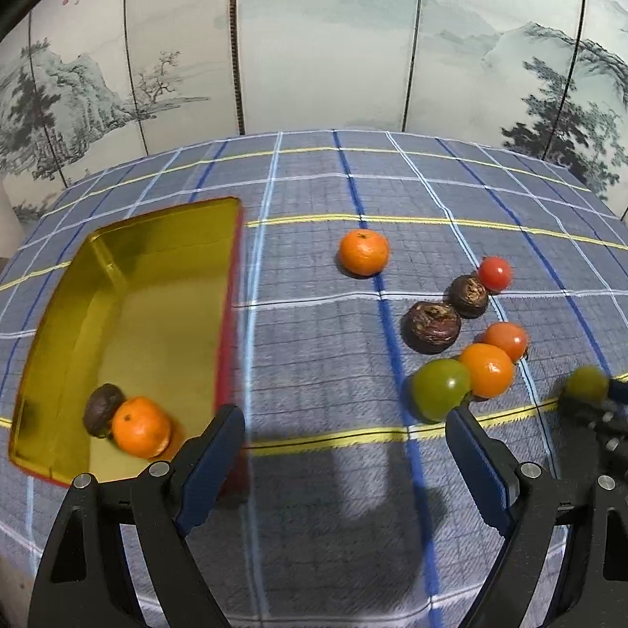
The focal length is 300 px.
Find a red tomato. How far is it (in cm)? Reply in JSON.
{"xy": [495, 273], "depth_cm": 22.8}
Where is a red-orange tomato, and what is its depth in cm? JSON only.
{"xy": [507, 339], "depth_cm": 18.3}
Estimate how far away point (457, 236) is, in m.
0.292
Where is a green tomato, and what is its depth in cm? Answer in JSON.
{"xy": [439, 389], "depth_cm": 15.6}
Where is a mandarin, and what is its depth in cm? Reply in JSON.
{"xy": [363, 251], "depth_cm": 22.6}
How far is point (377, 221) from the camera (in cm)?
29.7
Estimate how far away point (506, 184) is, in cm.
40.0
